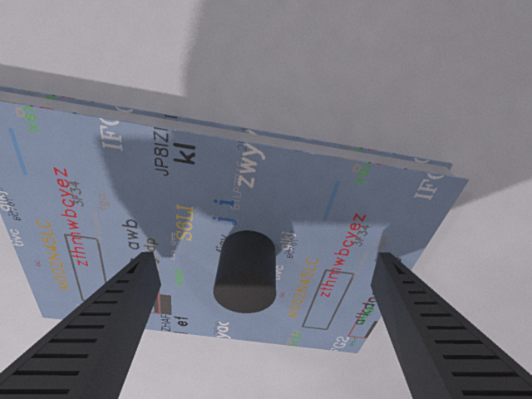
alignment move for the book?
Left 0.025 m, then up 0.029 m.

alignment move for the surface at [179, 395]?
Left 0.067 m, then down 0.164 m.

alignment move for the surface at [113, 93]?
Left 0.053 m, then up 0.063 m.

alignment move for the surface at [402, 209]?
Right 0.052 m, then up 0.024 m.

